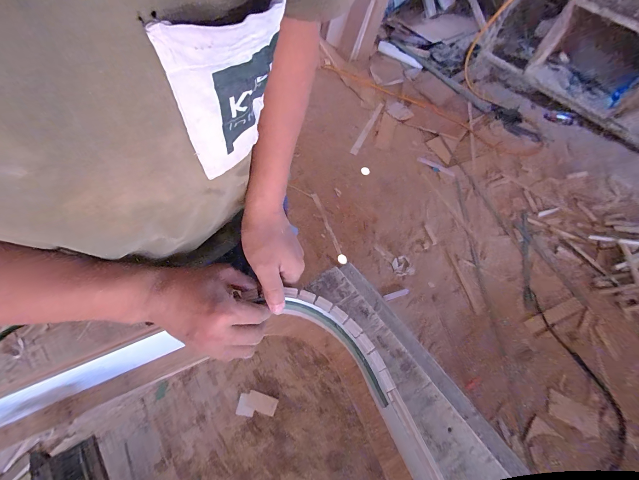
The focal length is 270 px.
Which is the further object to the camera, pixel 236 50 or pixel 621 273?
pixel 621 273

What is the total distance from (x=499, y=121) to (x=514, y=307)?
1119 mm

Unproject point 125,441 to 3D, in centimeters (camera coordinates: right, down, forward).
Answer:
(-24.3, 25.2, 34.1)

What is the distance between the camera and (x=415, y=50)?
197.9 cm

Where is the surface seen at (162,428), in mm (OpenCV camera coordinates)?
(-203, 242, 350)

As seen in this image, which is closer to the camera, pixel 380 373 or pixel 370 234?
pixel 380 373

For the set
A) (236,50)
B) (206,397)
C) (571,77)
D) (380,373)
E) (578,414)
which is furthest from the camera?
(571,77)

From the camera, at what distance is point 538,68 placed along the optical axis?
150.3 cm

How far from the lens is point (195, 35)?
0.147 metres

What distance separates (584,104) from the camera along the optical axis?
57.90 inches

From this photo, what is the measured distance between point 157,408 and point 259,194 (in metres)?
0.317

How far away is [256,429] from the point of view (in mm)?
356

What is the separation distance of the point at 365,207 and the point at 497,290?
2.468 ft

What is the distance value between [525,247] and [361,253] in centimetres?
79.0

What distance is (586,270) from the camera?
1237mm

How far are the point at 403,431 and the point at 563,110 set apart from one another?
1.960 m

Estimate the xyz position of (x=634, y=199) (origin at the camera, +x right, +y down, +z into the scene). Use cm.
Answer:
(165.4, -21.2, 142.5)

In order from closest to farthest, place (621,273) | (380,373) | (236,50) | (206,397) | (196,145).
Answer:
(236,50) < (196,145) < (380,373) < (206,397) < (621,273)

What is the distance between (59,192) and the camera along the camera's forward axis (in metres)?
0.168

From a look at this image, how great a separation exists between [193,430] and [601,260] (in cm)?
168.5

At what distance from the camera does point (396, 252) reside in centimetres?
138.0

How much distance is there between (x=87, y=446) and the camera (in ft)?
0.938

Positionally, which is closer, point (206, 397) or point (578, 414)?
point (206, 397)
